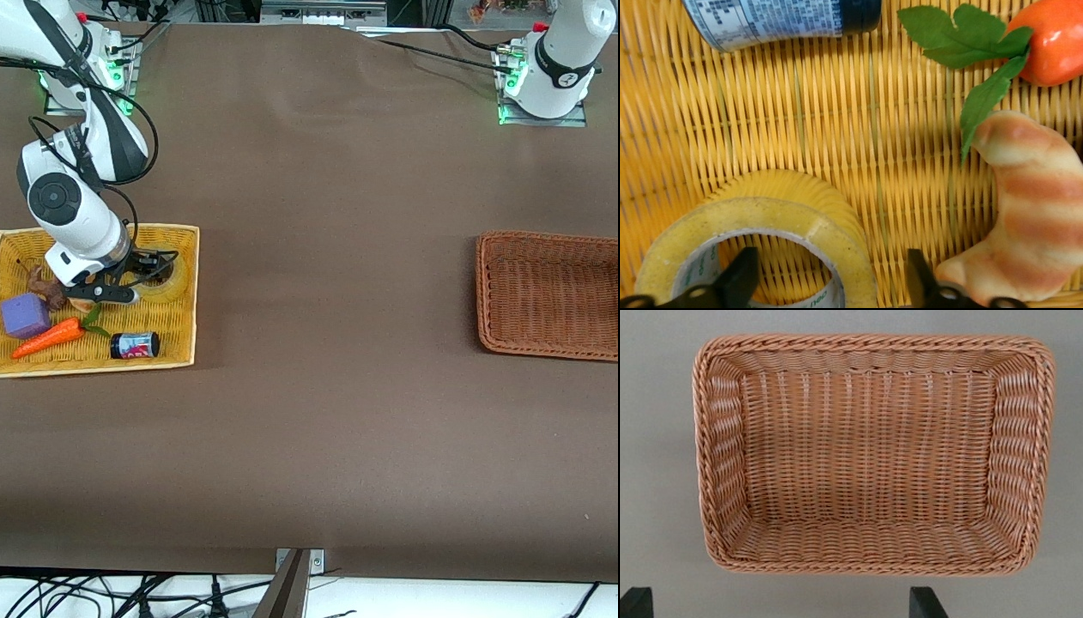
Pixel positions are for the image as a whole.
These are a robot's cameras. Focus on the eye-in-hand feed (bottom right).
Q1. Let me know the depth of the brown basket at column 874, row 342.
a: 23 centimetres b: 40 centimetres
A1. b

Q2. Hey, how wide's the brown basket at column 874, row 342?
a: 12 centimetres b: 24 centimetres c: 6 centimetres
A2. b

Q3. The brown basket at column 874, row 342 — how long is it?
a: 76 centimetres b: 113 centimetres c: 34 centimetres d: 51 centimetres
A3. c

